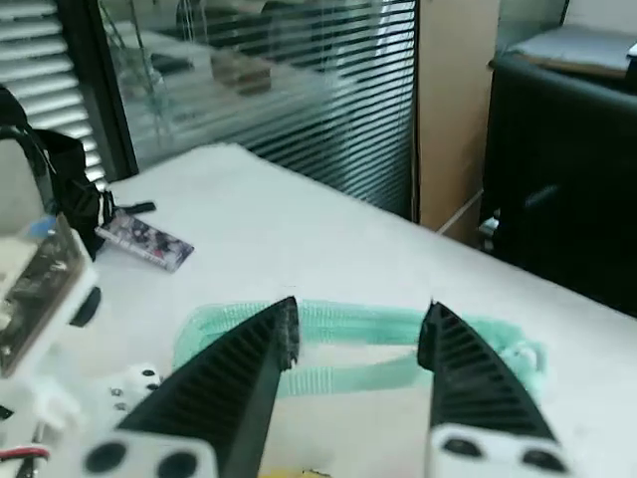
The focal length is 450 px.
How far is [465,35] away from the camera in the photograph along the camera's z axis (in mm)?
1114

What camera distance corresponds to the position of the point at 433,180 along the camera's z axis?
119.7 cm

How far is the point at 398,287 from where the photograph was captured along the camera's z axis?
488mm

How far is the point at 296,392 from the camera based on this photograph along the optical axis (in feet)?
1.237

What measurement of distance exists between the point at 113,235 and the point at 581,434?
19.32 inches

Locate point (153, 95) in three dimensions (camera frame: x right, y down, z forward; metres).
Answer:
(-0.268, -0.222, 0.693)

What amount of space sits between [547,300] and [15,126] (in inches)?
20.95

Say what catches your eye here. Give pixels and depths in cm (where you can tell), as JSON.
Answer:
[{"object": "pouch", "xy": [210, 323]}, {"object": "small printed card", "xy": [150, 242], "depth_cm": 52.0}]

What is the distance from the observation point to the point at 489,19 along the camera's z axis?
118.0 centimetres

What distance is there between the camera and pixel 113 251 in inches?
21.09

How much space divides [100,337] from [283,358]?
0.374 metres

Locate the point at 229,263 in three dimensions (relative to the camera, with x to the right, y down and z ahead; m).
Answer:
(-0.114, 0.028, 0.519)

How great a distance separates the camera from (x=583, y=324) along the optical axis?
445 millimetres

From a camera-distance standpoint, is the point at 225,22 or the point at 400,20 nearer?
the point at 225,22

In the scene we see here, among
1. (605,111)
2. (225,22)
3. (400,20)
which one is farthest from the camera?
(400,20)

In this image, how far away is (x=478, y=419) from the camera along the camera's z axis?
0.272ft

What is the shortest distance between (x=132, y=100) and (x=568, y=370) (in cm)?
65.9
